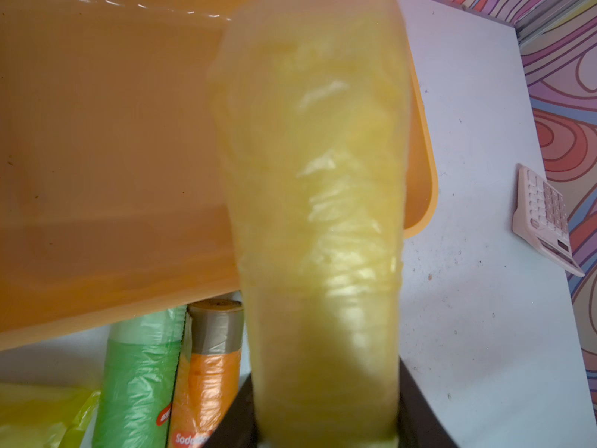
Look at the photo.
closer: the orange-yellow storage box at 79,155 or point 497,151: The orange-yellow storage box at 79,155.
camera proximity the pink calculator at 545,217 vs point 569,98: The pink calculator at 545,217.
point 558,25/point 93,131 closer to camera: Point 93,131.
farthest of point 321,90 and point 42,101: Point 42,101.
